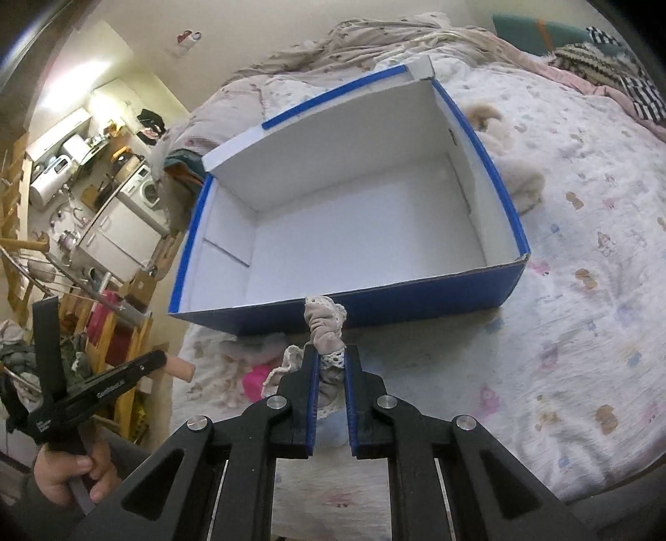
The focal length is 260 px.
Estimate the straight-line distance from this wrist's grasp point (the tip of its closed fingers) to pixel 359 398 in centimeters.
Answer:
4.7

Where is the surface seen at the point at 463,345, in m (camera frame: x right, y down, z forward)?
(0.122, 0.053, 0.211)

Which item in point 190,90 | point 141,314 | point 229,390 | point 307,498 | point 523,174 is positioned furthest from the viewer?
point 141,314

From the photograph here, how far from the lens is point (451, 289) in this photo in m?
0.154

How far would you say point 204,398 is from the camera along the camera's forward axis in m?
0.313

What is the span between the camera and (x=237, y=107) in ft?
2.345

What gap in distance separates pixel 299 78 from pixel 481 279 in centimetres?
142.1

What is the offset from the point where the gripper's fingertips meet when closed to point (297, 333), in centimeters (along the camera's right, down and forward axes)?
(-4.0, 1.5, 16.6)

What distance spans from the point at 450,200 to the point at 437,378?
7.99 inches

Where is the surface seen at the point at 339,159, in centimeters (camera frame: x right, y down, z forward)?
(1.2, -17.8, 32.0)

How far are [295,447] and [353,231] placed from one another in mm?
285

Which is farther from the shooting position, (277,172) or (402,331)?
(277,172)

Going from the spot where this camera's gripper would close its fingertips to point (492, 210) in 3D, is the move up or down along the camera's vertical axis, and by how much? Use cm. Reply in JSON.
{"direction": "up", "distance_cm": 9.7}

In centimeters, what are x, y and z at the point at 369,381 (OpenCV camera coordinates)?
(1.5, 3.5, 9.2)

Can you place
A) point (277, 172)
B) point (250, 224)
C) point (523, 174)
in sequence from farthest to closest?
point (250, 224) > point (277, 172) > point (523, 174)

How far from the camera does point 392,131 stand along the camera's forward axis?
27.1cm

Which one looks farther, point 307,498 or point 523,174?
point 523,174

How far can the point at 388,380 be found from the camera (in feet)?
0.745

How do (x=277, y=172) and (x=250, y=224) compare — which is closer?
(x=277, y=172)

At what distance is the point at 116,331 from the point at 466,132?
206.1 centimetres

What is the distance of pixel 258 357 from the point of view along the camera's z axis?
0.287 meters

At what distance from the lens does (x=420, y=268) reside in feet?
0.863

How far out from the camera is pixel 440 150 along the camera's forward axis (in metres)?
0.288

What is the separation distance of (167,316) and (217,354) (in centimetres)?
150.5

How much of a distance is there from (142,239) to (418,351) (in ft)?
9.687

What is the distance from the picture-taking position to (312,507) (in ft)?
0.586

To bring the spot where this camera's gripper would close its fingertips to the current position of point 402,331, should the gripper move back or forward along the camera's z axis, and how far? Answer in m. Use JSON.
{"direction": "forward", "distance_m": 0.118}
